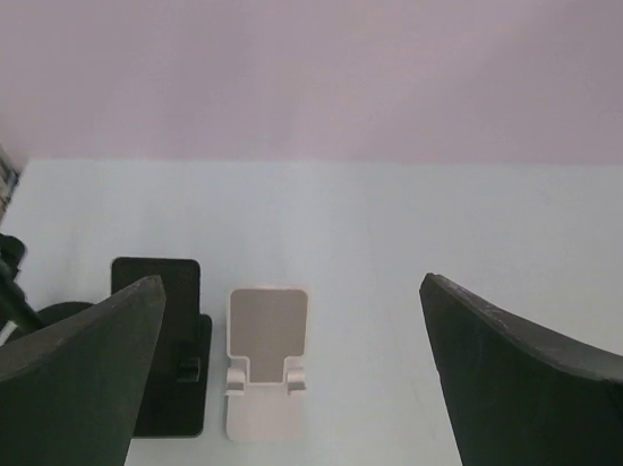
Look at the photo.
What's the depth of pixel (184,62) in this frame, in meters? Format: JSON
Answer: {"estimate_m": 0.447}
Could you check which is nearer to the camera, pixel (182,421) or pixel (392,111)? Format: JSON
Answer: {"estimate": "pixel (182,421)"}
What depth does the camera see pixel (252,226) at, in meters? Format: JSON
Answer: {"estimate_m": 0.516}
Which is the more distant of pixel (494,264) and pixel (406,19)? Format: JSON
Answer: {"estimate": "pixel (494,264)"}
Now find how far pixel (392,111) is from pixel (184,62). Answer in meters. Format: JSON
Answer: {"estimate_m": 0.241}
How far back from the lens is pixel (331,141), in meters? Format: JSON
Answer: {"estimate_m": 0.556}
Measure the straight-line distance from pixel (252,226) to pixel (406,19). Answer in meters. Format: JSON
Answer: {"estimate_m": 0.273}
